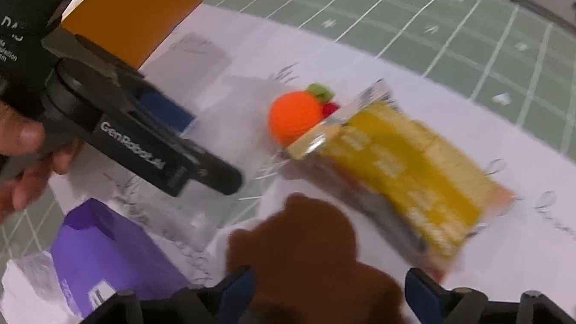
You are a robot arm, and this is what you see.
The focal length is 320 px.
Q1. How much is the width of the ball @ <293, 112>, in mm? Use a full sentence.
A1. The width of the ball @ <293, 112> is 39 mm.

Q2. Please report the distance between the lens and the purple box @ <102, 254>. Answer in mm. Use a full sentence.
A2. The estimated depth of the purple box @ <102, 254> from the camera is 132 mm.

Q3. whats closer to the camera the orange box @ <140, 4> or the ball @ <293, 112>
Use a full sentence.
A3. Comparing the orange box @ <140, 4> with the ball @ <293, 112>, the nearer to the camera is the ball.

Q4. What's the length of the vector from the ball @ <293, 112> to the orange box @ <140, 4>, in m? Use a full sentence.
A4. The orange box @ <140, 4> lies at a distance from the ball @ <293, 112> of about 0.254 m.

